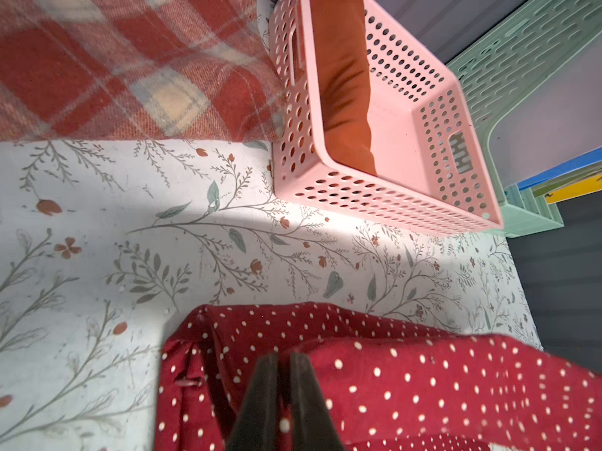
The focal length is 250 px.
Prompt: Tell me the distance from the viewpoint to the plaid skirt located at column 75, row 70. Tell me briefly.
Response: It's 0.138 m away.

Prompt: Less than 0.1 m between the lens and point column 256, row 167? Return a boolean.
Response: False

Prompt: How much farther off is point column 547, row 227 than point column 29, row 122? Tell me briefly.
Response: I'd say 0.430 m.

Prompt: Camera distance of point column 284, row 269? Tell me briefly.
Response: Approximately 0.234 m.

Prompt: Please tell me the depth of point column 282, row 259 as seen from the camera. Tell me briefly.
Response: Estimated at 0.235 m.

